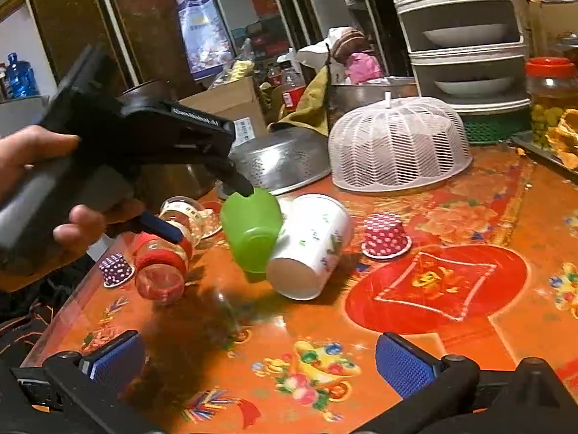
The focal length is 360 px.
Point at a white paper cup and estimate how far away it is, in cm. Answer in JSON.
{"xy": [315, 233], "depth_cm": 30.8}
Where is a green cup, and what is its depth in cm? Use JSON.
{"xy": [250, 220], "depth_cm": 37.0}
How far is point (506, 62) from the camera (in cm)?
43.6
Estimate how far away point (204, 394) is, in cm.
26.4
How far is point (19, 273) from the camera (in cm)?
15.9
